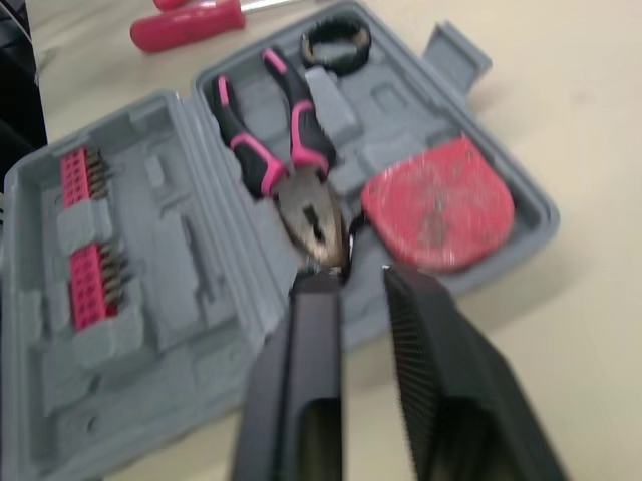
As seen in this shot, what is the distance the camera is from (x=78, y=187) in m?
0.231

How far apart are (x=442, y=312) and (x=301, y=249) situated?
11.9cm

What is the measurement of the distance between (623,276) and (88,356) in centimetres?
23.8

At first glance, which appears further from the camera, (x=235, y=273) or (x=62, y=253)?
(x=62, y=253)

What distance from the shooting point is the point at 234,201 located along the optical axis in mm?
208

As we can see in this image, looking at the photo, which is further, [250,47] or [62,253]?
[250,47]

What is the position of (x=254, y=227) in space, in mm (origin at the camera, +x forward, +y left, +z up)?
(202, 35, 6)

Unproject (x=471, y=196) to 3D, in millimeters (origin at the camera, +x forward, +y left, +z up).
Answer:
(175, -67, 19)

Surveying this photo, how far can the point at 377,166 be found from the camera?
0.652 feet

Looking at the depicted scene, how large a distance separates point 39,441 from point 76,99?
0.847ft

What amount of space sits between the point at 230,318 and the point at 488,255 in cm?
11.6

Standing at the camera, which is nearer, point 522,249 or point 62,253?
point 522,249

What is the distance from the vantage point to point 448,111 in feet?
0.668

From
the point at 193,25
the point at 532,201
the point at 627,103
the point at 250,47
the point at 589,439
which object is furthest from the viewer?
the point at 193,25

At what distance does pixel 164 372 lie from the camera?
6.98 inches

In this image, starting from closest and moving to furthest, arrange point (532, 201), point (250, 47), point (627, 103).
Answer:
1. point (532, 201)
2. point (627, 103)
3. point (250, 47)

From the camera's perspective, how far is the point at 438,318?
71 mm

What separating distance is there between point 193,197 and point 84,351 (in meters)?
0.092

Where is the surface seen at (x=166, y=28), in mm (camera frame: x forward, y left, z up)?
(305, 122, 165)

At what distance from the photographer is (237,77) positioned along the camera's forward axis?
0.264 metres

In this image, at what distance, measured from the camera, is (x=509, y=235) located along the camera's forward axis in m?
0.175

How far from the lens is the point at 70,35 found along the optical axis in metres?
0.366

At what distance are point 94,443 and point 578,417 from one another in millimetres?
196
